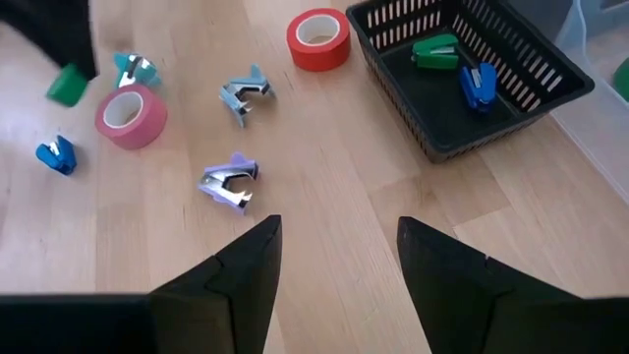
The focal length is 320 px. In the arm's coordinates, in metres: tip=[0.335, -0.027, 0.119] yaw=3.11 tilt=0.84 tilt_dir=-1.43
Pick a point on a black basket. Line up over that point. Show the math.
Black basket: at (543, 82)
Spot straight below the gripper: (364, 284)
Gap right in the image ≈ 0.142 m
Gap up in the image ≈ 0.134 m
Image right, in the arm's axes = (cos(yaw), sin(yaw)) = (cos(3.11), sin(3.11)) = (-1.000, 0.032)
Image up, in the arm's axes = (-sin(yaw), cos(yaw)) = (-0.032, -1.000)
Move = gap right × image right + gap up × image up = 0.142 × (-1.000, 0.032) + 0.134 × (-0.032, -1.000) = (-0.146, -0.129) m
New position = tip + move = (0.335, -0.027) + (-0.146, -0.129) = (0.189, -0.156) m
Length of the move = √((-0.146)² + (-0.129)²) = 0.195 m
Lined up before moving (within 0.02 m)? 0.195 ≥ 0.02, so no
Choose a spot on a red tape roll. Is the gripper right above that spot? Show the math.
Red tape roll: at (321, 24)
Spot straight below the gripper: (364, 284)
Gap right in the image ≈ -0.025 m
Gap up in the image ≈ 0.248 m
Image right, in the arm's axes = (cos(yaw), sin(yaw)) = (cos(3.11), sin(3.11)) = (-1.000, 0.032)
Image up, in the arm's axes = (-sin(yaw), cos(yaw)) = (-0.032, -1.000)
Move = gap right × image right + gap up × image up = -0.025 × (-1.000, 0.032) + 0.248 × (-0.032, -1.000) = (0.017, -0.249) m
New position = tip + move = (0.335, -0.027) + (0.017, -0.249) = (0.352, -0.276) m
Length of the move = √(0.017² + (-0.249)²) = 0.250 m
Lined up (within 0.02 m)? 0.250 ≥ 0.02, so no
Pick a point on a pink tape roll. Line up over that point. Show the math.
Pink tape roll: at (132, 113)
Spot straight below the gripper: (364, 284)
Gap right in the image ≈ -0.221 m
Gap up in the image ≈ 0.167 m
Image right, in the arm's axes = (cos(yaw), sin(yaw)) = (cos(3.11), sin(3.11)) = (-1.000, 0.032)
Image up, in the arm's axes = (-sin(yaw), cos(yaw)) = (-0.032, -1.000)
Move = gap right × image right + gap up × image up = -0.221 × (-1.000, 0.032) + 0.167 × (-0.032, -1.000) = (0.216, -0.174) m
New position = tip + move = (0.335, -0.027) + (0.216, -0.174) = (0.551, -0.201) m
Length of the move = √(0.216² + (-0.174)²) = 0.277 m
Lined up before moving (within 0.02 m)? 0.277 ≥ 0.02, so no
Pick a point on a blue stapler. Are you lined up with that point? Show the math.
Blue stapler: at (55, 153)
Spot straight below the gripper: (364, 284)
Gap right in the image ≈ -0.289 m
Gap up in the image ≈ 0.124 m
Image right, in the arm's axes = (cos(yaw), sin(yaw)) = (cos(3.11), sin(3.11)) = (-1.000, 0.032)
Image up, in the arm's axes = (-sin(yaw), cos(yaw)) = (-0.032, -1.000)
Move = gap right × image right + gap up × image up = -0.289 × (-1.000, 0.032) + 0.124 × (-0.032, -1.000) = (0.285, -0.133) m
New position = tip + move = (0.335, -0.027) + (0.285, -0.133) = (0.620, -0.160) m
Length of the move = √(0.285² + (-0.133)²) = 0.315 m
Lined up (within 0.02 m)? 0.315 ≥ 0.02, so no
